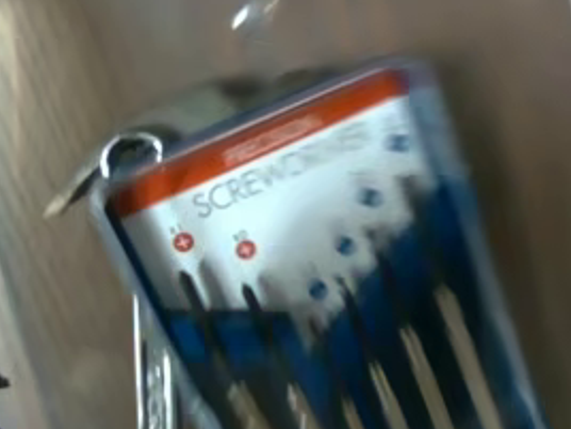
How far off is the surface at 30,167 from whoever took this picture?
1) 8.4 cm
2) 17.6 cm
2
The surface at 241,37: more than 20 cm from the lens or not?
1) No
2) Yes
1
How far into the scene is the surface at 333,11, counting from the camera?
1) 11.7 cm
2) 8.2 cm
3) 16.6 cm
3
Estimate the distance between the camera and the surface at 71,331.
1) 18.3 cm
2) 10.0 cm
1
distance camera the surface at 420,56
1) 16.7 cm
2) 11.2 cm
1
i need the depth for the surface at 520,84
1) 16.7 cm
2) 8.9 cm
1
